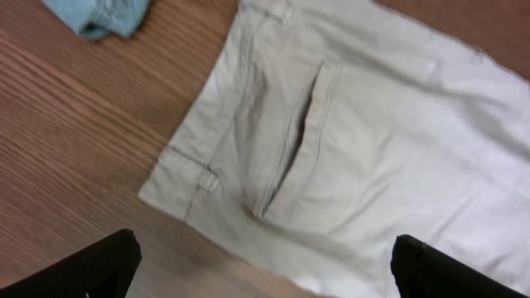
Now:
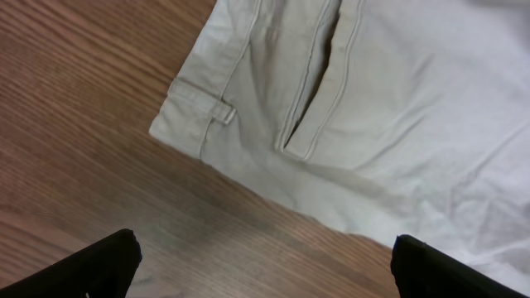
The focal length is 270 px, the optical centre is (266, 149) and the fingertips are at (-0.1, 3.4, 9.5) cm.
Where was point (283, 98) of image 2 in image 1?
[262, 170]
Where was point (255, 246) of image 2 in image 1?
out of view
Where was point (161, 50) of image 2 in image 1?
[154, 118]
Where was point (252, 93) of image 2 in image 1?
[236, 163]
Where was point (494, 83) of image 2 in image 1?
[447, 157]
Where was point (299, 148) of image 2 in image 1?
[276, 215]
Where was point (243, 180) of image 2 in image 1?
[225, 244]
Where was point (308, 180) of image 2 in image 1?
[284, 243]
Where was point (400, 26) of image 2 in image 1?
[364, 108]
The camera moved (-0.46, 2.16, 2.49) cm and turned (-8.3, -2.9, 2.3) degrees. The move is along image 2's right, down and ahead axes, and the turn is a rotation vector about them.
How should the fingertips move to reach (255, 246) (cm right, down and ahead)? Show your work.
Same point in image 1: out of view, so can't triangulate
Depth ≈ 23.5 cm
Right of the camera = (x - centre x) * depth / focal length = (255 - 266) * 23.5 / 270 = -1.0 cm
Down from the camera = (y - centre y) * depth / focal length = (246 - 149) * 23.5 / 270 = 8.4 cm
Offset = (right, down, depth) - fingertips = (-1.0, 8.4, 23.5) - (-0.1, 3.4, 9.5) = (-0.9, 5.0, 14.0) cm
If I closed now, would that point be between the fingertips? no
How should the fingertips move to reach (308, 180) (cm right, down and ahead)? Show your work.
Same point in image 1: (284, 243)
Lens distortion: small
Without the rotation = (284, 243) rotated by (8.3, 2.9, -2.3) degrees = (300, 200)
Parallax in y = 200 - 180 = 20 px
Pixels from centre = 200 - 149 = 51 px
Depth = (focal length * move down - pixels from centre * move ahead) / parallax = (270 * 2.16 - 51 * 2.49) / 20 = (583.2 - 126.99) / 20 = 456.21 / 20 = 22.8 cm
Right of the camera = (x - centre x) * depth / focal length = (308 - 266) * 22.8 / 270 = 3.5 cm
Down from the camera = (y - centre y) * depth / focal length = (180 - 149) * 22.8 / 270 = 2.6 cm
Offset = (right, down, depth) - fingertips = (3.5, 2.6, 22.8) - (-0.1, 3.4, 9.5) = (3.6, -0.8, 13.3) cm
If I closed now, would that point be between the fingertips? no
